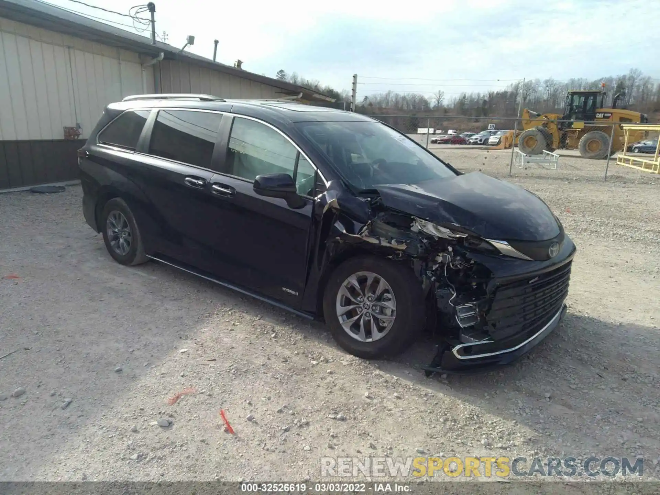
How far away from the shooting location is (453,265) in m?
3.16

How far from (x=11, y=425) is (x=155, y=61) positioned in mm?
11613

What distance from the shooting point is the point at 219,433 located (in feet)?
9.04

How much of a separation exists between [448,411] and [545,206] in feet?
6.42

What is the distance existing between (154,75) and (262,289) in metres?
11.3

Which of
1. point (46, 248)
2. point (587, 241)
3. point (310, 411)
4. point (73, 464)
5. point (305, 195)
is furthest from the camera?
point (587, 241)

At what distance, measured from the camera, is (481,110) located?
6203 centimetres

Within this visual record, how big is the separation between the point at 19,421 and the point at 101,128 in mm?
3669

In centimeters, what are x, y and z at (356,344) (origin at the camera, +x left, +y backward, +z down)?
(-20, -355, 74)

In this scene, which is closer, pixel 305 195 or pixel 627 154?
pixel 305 195

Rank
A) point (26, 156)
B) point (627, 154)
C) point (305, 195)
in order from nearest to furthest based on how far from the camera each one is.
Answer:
point (305, 195) < point (26, 156) < point (627, 154)

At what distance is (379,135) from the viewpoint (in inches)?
178

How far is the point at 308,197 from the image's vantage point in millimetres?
3670

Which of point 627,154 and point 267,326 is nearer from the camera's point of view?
point 267,326

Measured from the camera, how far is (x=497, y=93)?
65750 millimetres

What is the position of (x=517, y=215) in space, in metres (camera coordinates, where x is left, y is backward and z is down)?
(-1.36, -3.41, -0.23)

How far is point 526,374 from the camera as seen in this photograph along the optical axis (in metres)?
3.48

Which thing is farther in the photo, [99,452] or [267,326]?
[267,326]

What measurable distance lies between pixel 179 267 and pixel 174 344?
121cm

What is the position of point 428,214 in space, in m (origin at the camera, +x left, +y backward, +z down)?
(-0.68, -3.27, -0.23)

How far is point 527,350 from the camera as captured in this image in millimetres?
3283

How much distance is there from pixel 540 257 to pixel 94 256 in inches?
196

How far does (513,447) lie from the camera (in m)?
2.74
